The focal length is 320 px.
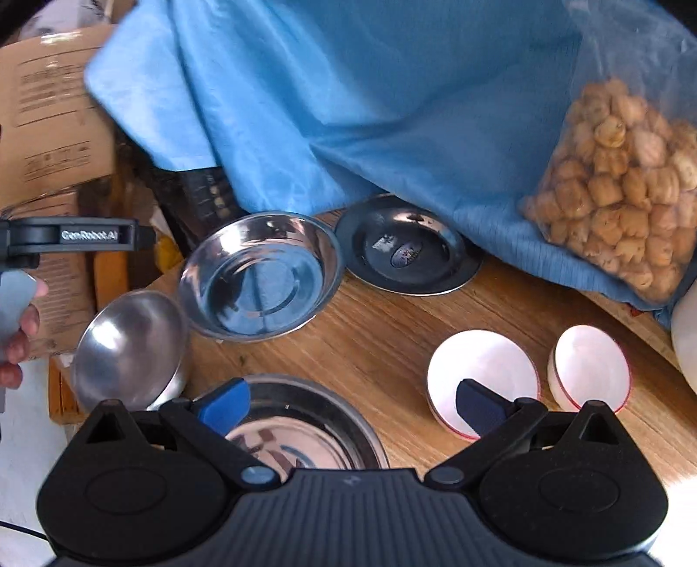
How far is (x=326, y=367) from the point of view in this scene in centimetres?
26.7

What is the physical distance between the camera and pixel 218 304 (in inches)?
11.89

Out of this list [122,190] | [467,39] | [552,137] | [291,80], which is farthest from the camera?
[122,190]

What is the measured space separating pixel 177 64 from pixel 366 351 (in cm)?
33.0

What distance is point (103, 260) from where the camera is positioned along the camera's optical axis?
31.0cm

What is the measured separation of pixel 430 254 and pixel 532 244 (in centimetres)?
11.7

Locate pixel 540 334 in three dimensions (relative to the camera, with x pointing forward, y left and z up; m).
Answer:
(0.277, -0.181, -0.029)

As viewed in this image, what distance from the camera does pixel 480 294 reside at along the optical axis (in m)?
0.31

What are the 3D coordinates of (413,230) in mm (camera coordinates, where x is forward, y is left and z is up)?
(362, -68, 85)

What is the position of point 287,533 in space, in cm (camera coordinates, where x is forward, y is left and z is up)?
(4.1, 1.0, -3.6)

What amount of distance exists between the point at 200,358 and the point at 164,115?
0.780ft

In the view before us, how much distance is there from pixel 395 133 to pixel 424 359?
0.827 feet

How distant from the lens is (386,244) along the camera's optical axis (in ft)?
1.15

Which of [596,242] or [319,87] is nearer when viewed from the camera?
[596,242]

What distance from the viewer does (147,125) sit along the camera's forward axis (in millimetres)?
223

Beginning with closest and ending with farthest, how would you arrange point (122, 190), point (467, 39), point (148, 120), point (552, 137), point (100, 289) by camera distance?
point (467, 39) → point (148, 120) → point (552, 137) → point (100, 289) → point (122, 190)

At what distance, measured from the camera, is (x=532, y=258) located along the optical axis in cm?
25.3

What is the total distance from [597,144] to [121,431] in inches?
11.84

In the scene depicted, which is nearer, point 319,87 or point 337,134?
point 319,87

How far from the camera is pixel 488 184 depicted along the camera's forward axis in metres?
0.30

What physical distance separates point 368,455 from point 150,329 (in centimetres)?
21.1

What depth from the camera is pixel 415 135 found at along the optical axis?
1.075ft
